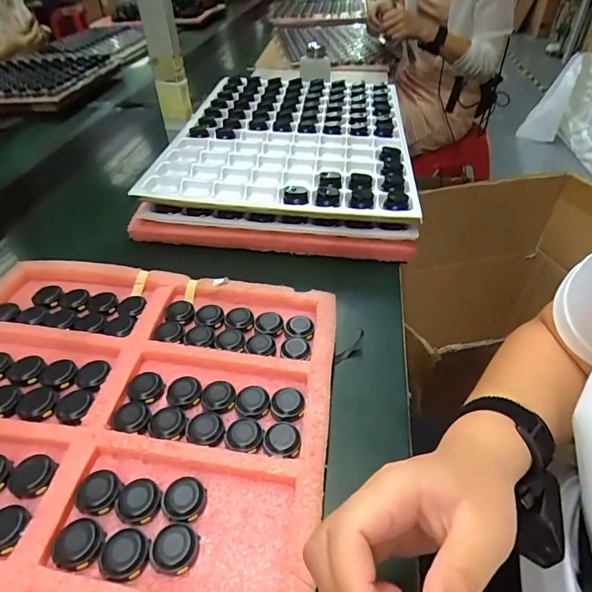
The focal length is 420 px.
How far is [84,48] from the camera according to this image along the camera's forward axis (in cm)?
146.1

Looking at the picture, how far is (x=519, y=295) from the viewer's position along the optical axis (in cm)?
109.4

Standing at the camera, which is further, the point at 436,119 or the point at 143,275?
the point at 436,119

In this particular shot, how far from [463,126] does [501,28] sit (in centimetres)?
29.4

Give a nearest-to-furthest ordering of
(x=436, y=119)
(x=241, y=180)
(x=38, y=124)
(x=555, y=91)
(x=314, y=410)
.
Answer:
(x=314, y=410) → (x=241, y=180) → (x=38, y=124) → (x=436, y=119) → (x=555, y=91)

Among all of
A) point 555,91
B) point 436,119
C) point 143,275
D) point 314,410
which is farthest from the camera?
point 555,91

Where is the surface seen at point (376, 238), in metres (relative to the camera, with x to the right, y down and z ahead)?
(0.100, -0.071, 0.524)

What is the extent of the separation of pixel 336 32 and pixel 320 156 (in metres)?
1.020

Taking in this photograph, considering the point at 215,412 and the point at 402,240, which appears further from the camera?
the point at 402,240

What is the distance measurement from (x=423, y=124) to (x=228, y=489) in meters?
1.286

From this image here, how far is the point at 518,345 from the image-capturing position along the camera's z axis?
370mm

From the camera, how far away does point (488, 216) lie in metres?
0.944

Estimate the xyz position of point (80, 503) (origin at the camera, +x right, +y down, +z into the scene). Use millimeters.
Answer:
(-153, 148, 300)

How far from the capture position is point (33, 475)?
31.5 centimetres

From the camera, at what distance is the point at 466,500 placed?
206 millimetres

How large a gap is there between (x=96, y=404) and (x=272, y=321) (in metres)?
0.175

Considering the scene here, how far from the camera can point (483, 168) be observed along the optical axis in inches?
57.60

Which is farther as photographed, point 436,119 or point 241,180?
point 436,119

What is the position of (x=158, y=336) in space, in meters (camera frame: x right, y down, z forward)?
(-0.136, 0.040, 0.416)

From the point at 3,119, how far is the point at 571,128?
240.7cm

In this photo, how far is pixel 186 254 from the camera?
0.572 meters

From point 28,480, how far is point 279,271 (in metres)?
0.347

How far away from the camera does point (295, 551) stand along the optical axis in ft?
0.908
